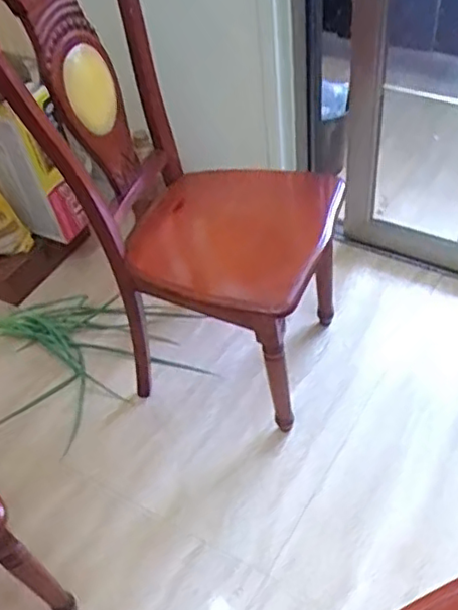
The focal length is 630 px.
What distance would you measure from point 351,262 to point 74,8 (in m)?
0.972

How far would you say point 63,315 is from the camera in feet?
5.793

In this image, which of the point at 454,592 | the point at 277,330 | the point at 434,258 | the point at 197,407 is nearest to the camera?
the point at 454,592

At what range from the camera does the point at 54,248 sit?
1.940m

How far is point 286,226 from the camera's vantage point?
1.741 metres

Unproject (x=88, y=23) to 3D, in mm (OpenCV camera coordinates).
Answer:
(-265, -527, 1293)

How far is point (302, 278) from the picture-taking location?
4.002ft

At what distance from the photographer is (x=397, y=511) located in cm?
131.0

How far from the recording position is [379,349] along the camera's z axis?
1.723 meters

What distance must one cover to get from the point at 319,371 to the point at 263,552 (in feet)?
1.712

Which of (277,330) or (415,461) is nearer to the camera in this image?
(277,330)

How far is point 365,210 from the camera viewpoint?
1.860m

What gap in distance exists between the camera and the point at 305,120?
183.7 centimetres

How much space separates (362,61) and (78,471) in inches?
47.58

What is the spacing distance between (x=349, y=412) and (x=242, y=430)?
0.887 feet

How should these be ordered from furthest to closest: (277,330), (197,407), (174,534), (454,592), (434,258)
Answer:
1. (434,258)
2. (197,407)
3. (174,534)
4. (277,330)
5. (454,592)

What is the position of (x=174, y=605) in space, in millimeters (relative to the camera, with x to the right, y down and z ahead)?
(-113, 621, 1245)

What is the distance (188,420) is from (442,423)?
62.5 cm

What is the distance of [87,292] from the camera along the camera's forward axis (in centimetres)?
181.0

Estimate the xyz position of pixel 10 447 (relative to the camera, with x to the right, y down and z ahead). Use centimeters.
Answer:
(-52.6, 34.7, 152.1)

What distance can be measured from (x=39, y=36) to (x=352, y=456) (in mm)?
1056

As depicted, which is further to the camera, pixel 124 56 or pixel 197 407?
pixel 197 407

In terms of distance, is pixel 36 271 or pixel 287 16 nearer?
pixel 287 16
